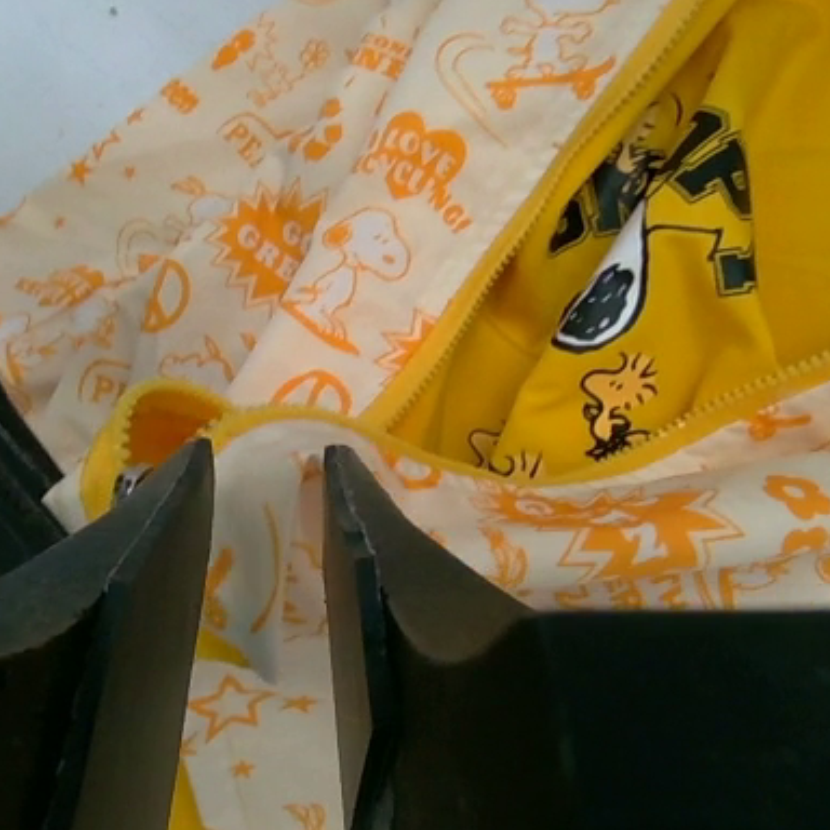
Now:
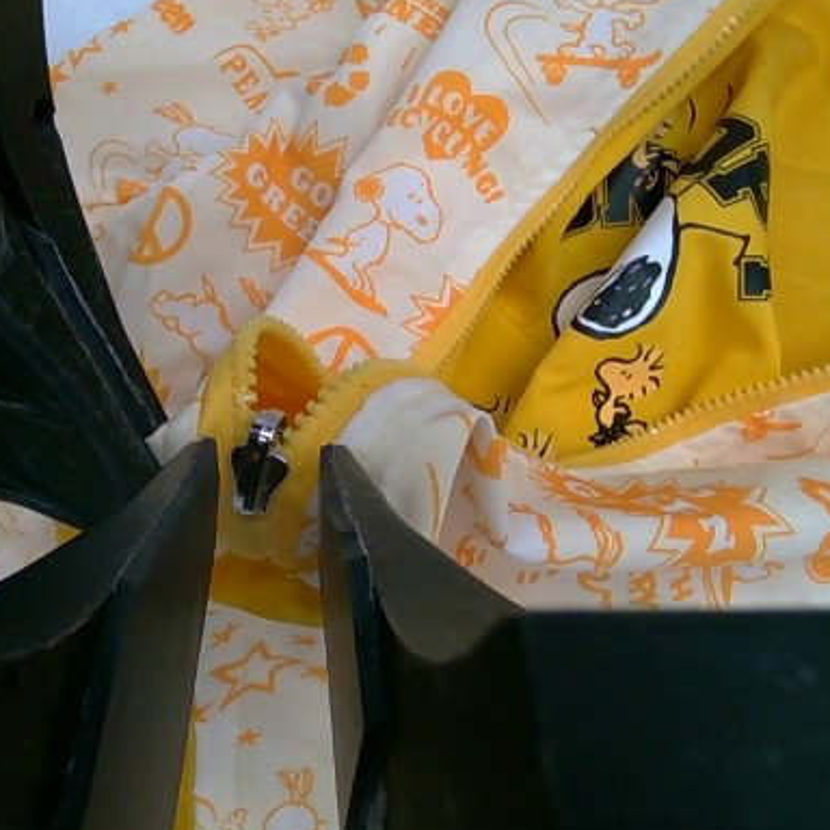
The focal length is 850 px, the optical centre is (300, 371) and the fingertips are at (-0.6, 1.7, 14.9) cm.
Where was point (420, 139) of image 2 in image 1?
[383, 181]
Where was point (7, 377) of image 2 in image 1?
out of view
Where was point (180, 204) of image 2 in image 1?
[178, 273]
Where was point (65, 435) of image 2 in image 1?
out of view
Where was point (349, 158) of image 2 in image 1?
[325, 209]
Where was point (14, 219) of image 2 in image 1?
out of view
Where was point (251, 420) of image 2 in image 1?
[121, 475]
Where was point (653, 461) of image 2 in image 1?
[654, 471]
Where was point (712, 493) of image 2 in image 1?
[655, 501]
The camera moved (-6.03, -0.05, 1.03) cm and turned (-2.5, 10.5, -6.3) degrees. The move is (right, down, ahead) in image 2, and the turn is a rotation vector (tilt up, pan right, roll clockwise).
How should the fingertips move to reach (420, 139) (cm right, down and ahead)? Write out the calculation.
Same point in image 1: (383, 181)
Lens distortion: small
Corrected for the turn = (383, 181) rotated by (2.5, -10.5, 6.3) degrees = (250, 144)
Parallax in x = 250 − 420 = -170 px
Pixels from centre = 250 − 300 = -50 px
Depth = (focal length × move right − pixels from centre × move ahead) ÷ parallax = (850 × (-6.03) − (-50) × 1.03) ÷ (-170) = (-5125.5 − (-51.5)) ÷ (-170) = -5074 ÷ (-170) = 29.8 cm
Right of the camera = (x − centre x) × depth ÷ focal length = (420 − 300) × 29.8 ÷ 850 = 4.2 cm
Down from the camera = (y − centre y) × depth ÷ focal length = (139 − 371) × 29.8 ÷ 850 = -8.1 cm
From the fingertips = (right, down, depth) − fingertips = (4.2, -8.1, 29.8) − (-0.6, 1.7, 14.9) = (4.8, -9.8, 14.9) cm
Between the fingers? no
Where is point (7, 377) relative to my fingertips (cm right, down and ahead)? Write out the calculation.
Same point in image 1: out of view, so can't triangulate
Depth by eye ≈ 14.7 cm
Right of the camera = (x − centre x) × depth ÷ focal length = (7 − 300) × 14.7 ÷ 850 = -5.1 cm
Down from the camera = (y − centre y) × depth ÷ focal length = (377 − 371) × 14.7 ÷ 850 = 0.1 cm
From the fingertips = (right, down, depth) − fingertips = (-5.1, 0.1, 14.7) − (-0.6, 1.7, 14.9) = (-4.5, -1.6, -0.2) cm
Between the fingers? maybe
